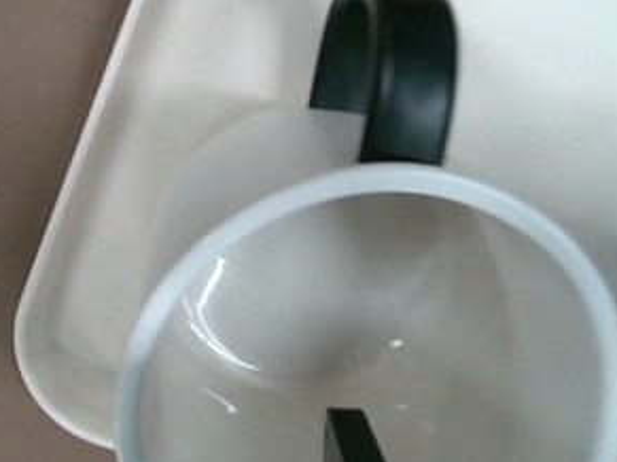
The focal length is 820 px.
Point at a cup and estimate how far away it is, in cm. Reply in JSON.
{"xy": [340, 272], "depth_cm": 23.2}
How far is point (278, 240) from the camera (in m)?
0.229
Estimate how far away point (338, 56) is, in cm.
19.6
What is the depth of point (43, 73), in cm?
22.0
